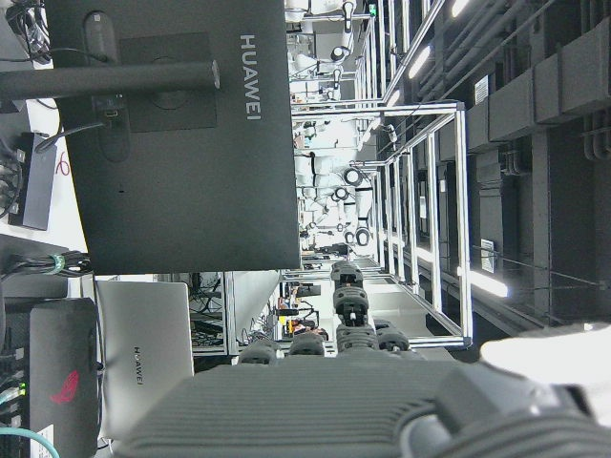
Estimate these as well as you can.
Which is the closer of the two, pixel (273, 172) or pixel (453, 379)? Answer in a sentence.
The nearer one is pixel (453, 379).

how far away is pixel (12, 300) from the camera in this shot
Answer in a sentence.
I'd estimate 0.585 metres.

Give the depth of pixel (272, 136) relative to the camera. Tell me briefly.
0.631 metres from the camera.

